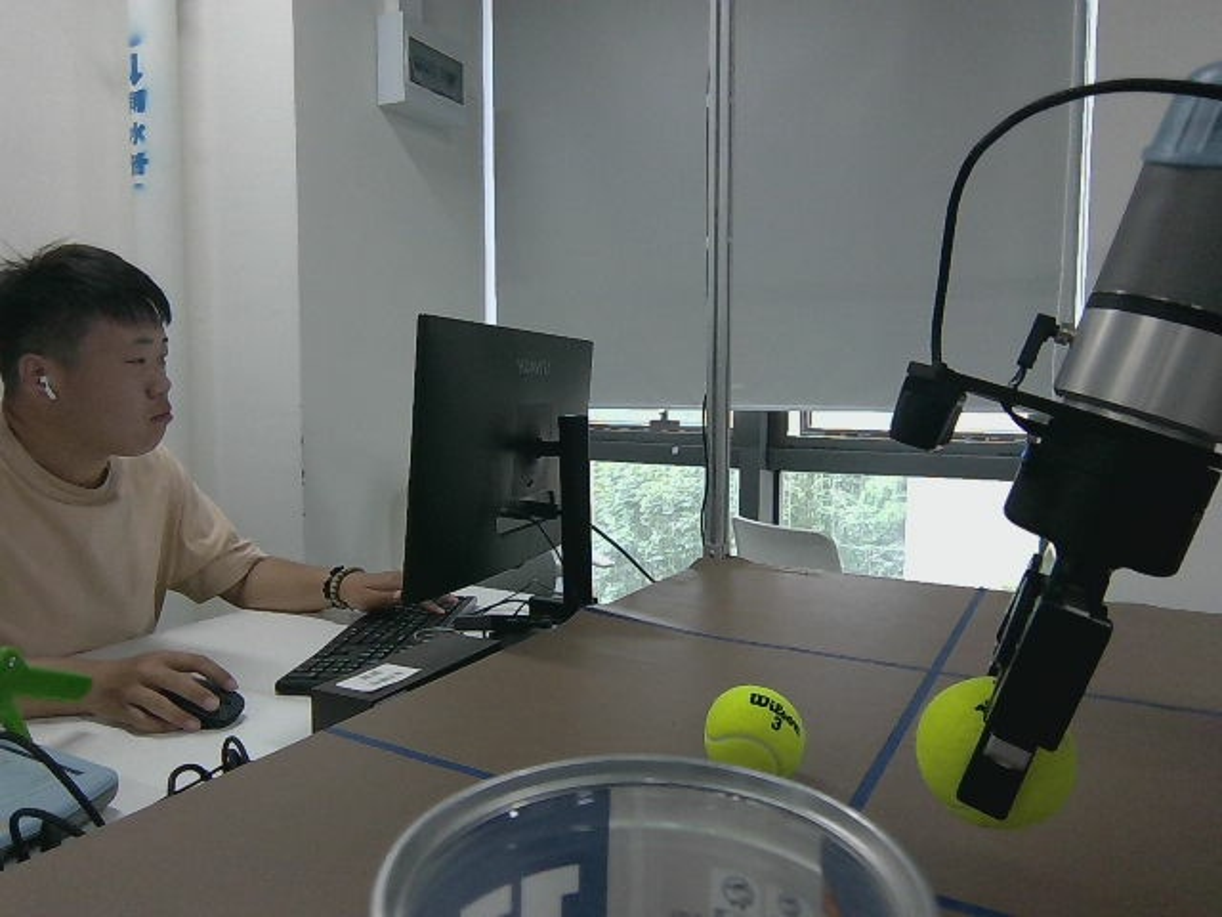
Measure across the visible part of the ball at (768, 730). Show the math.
True span: about 6.7 cm
Opposite edges: (706, 716), (805, 739)
Span in pixels = sqrt((805 - 706)^2 + (739 - 716)^2) = 102 px
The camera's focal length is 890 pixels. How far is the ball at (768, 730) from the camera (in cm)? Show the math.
Depth = focal length * true span / span in pixels = 890 * 6.7 / 102 = 58.5 cm
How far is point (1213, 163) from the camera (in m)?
0.34
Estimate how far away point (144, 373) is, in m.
1.07
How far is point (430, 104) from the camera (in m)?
2.51
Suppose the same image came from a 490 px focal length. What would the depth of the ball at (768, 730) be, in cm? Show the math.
Depth = focal length * true span / span in pixels = 490 * 6.7 / 102 = 32.2 cm
